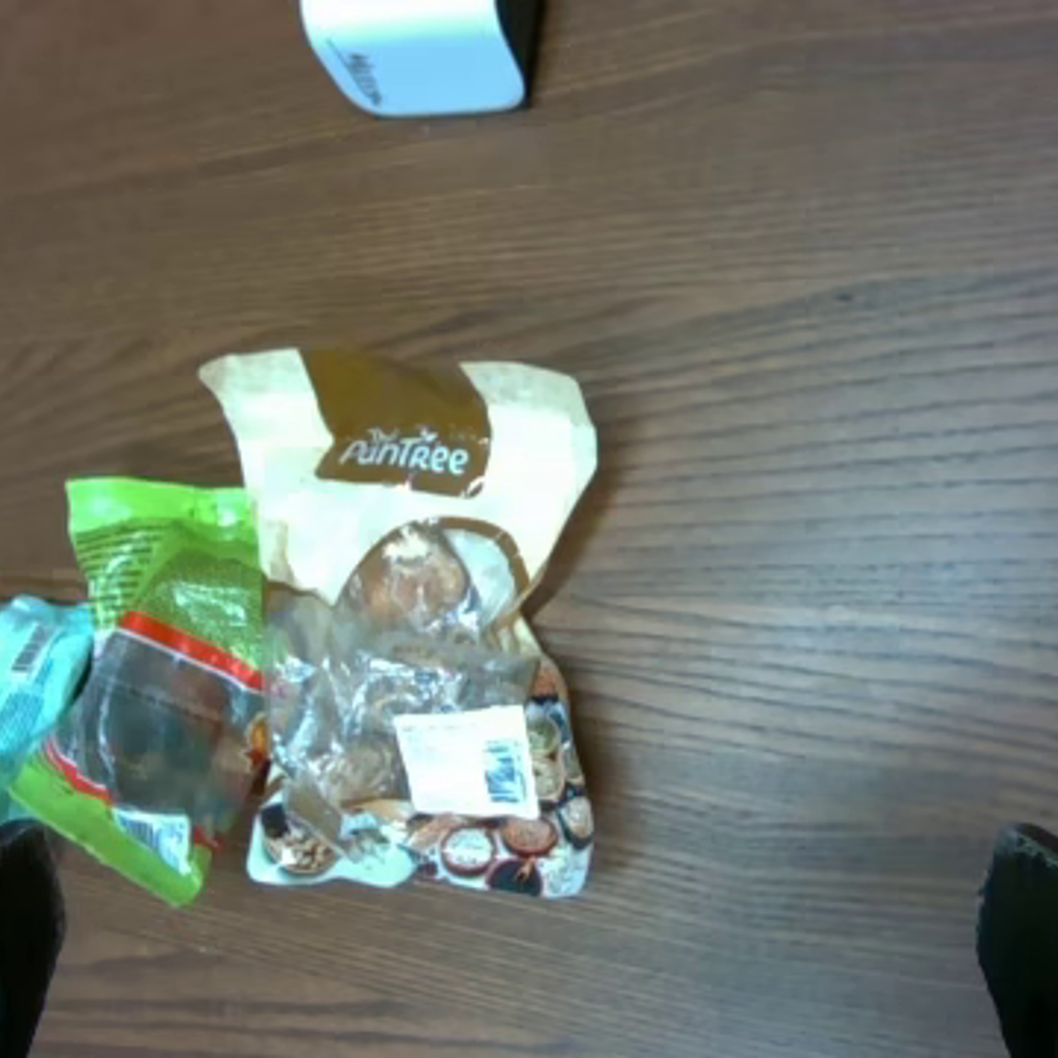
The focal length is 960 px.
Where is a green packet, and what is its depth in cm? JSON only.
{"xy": [133, 780], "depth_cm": 37.9}
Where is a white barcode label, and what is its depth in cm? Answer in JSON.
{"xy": [459, 747], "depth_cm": 34.1}
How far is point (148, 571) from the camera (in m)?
0.421
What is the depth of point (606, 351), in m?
0.383
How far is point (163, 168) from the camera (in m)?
0.495
